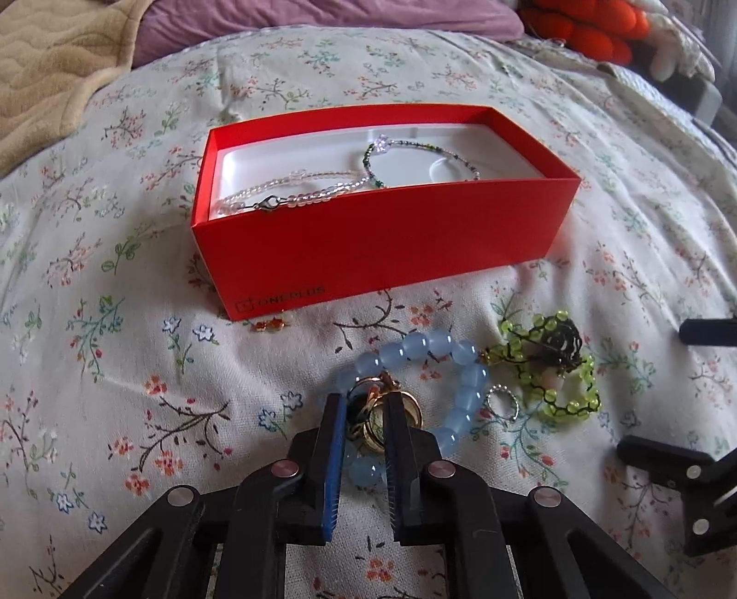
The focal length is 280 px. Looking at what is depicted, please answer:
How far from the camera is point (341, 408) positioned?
0.108 m

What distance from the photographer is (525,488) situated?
0.359ft

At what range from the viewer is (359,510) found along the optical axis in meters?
0.107

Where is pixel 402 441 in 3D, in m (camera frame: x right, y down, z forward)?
(0.009, 0.037, 0.089)

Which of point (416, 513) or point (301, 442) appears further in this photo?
point (301, 442)

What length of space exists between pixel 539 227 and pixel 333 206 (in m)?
0.110

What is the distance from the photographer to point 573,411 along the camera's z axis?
5.05 inches

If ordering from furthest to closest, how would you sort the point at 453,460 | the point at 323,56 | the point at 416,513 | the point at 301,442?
the point at 323,56
the point at 453,460
the point at 301,442
the point at 416,513

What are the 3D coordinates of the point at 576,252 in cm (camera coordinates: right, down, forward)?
(12.9, -3.5, 18.0)

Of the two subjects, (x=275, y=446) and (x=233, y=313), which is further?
(x=233, y=313)

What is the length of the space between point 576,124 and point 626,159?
0.074 metres

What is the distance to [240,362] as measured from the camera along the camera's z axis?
0.136m

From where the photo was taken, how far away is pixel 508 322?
15.6 centimetres

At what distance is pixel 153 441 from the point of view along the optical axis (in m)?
0.109

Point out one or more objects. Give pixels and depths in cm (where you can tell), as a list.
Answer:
- metal clasp (269, 202)
- beige quilted blanket (45, 54)
- tiny red-and-gold trinket (271, 325): 14.9 cm
- mauve pillow (321, 18)
- thin silver ring (502, 404)
- thin green-and-silver beaded bracelet (415, 156)

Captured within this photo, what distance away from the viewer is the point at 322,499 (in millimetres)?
69

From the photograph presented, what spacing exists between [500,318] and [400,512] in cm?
11.5

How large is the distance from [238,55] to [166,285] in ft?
1.049
